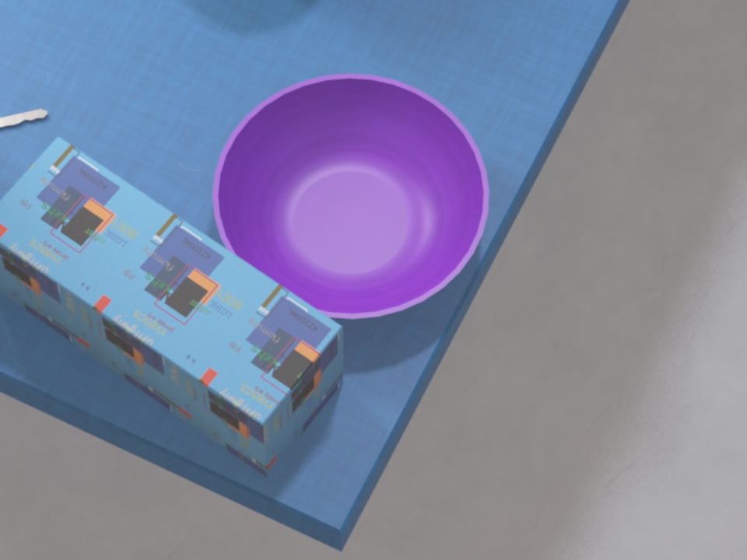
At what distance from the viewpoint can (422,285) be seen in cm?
139.0

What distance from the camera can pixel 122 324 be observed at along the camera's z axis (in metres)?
1.32

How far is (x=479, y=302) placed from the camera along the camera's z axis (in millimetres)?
2187

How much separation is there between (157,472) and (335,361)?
794mm

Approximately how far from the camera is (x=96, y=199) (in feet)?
4.43

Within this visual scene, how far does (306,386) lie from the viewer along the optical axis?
1327 mm

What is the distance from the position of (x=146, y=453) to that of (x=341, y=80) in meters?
0.24

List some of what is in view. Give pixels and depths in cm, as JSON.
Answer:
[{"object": "bowl", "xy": [352, 194], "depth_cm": 143.4}]

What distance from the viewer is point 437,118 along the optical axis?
56.00 inches

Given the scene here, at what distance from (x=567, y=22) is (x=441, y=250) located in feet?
0.58

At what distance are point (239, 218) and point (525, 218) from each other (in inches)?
33.18

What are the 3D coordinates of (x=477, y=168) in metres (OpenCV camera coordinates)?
(0.058, -0.062, 1.405)

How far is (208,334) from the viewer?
1.32 m

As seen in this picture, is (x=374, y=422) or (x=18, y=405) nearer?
(x=374, y=422)

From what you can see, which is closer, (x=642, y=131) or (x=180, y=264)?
(x=180, y=264)

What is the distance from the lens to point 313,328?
1.32 m

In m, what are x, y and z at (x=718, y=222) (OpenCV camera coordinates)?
(0.304, -0.050, 2.223)
